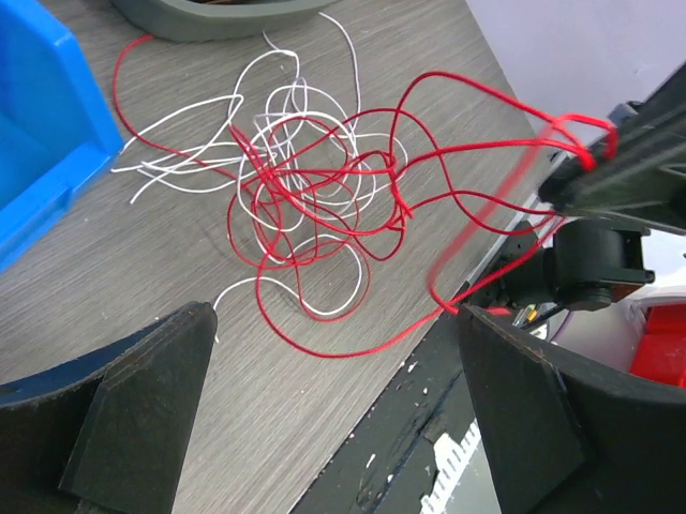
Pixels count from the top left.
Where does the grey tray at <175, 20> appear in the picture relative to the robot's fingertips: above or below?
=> above
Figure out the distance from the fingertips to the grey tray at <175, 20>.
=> 25.0 centimeters
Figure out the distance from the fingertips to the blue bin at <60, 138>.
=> 20.4 centimeters
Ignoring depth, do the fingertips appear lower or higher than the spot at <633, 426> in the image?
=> higher
